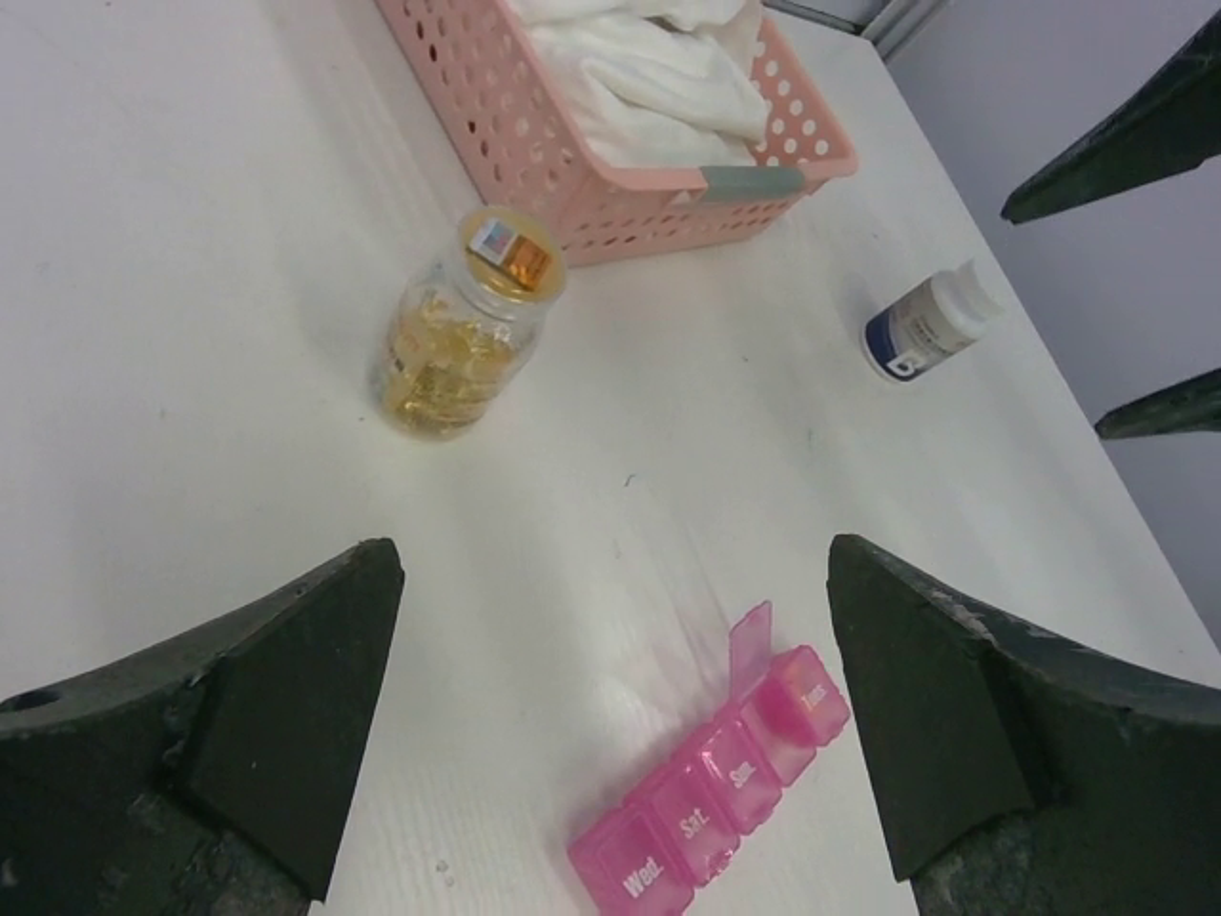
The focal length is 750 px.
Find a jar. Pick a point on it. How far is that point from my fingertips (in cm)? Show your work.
Where the fingertips would meet: at (610, 552), depth ≈ 14.9 cm
Jar: at (468, 323), depth ≈ 24.6 cm
Ahead = object depth − fingertip depth = 24.6 − 14.9 = 9.7 cm
Right of the fingertips ≈ -4.8 cm
Down from the fingertips ≈ -6.3 cm
Straight-line distance = √(ahead² + right² + down²) = √(9.7² + (-4.8)² + (-6.3)²) = 12.5 cm
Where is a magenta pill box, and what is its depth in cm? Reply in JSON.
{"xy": [659, 848], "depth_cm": 26.2}
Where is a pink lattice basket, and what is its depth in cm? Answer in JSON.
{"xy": [527, 157], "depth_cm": 33.5}
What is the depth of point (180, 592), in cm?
23.7
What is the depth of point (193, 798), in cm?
7.7
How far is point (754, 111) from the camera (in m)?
0.419
